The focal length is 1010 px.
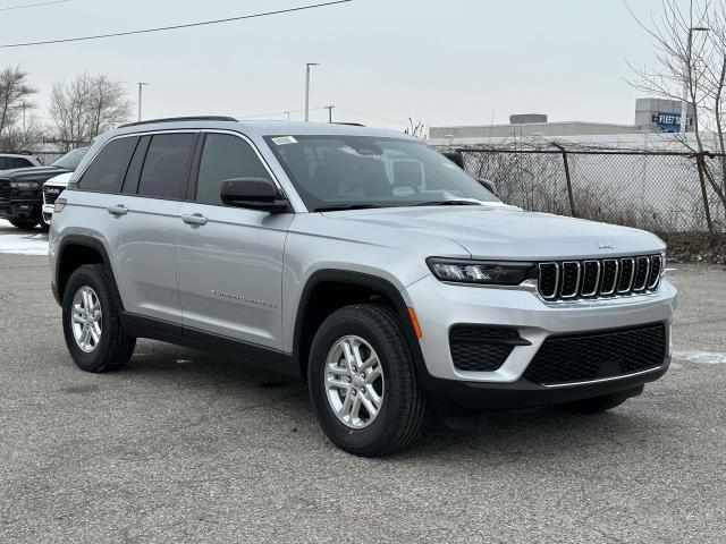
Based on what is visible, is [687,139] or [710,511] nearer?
[710,511]

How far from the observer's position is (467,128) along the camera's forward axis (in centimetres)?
5534

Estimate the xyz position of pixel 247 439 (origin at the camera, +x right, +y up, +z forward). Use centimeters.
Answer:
(-64, -93, 562)

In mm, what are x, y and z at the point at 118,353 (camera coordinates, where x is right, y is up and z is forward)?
(-1759, -584, 7258)

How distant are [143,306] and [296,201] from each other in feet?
5.56

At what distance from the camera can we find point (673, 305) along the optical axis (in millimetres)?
5543

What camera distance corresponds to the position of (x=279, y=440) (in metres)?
5.60

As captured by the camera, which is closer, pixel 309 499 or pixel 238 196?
pixel 309 499

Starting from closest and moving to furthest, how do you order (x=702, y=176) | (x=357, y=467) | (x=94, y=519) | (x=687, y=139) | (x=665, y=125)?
(x=94, y=519) < (x=357, y=467) < (x=702, y=176) < (x=687, y=139) < (x=665, y=125)

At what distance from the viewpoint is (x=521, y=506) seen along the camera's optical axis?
179 inches

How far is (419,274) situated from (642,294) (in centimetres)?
132

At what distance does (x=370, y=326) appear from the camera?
5098 millimetres

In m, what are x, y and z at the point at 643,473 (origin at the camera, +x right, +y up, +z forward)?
(1.41, -1.01, 5.05)

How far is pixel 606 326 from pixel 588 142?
962 inches

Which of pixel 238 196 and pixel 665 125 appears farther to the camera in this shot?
pixel 665 125

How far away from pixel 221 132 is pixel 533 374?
2.75 meters

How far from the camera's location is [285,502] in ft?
15.0

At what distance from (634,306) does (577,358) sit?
0.47 metres

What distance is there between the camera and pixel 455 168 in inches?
269

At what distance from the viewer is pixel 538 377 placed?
4.88 metres

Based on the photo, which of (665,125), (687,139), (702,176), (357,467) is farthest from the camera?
(665,125)

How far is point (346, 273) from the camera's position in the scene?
5273 mm

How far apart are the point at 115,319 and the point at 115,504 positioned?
112 inches
